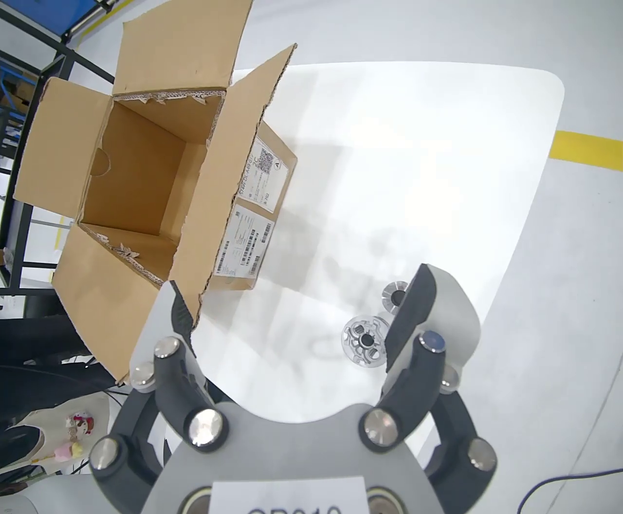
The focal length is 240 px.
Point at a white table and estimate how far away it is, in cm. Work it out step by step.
Pixel: (413, 146)
Opposite edges: (283, 203), (503, 276)
Size in pixels = √((503 - 283)² + (276 - 203)²) = 232 px
Actual size ≈ 31.5 cm
Distance from the camera = focal length · actual size / size in pixels = 240 · 31.5 / 232 = 32.6 cm
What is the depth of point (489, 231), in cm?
26.6
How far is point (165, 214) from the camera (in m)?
0.54
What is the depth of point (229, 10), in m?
0.24
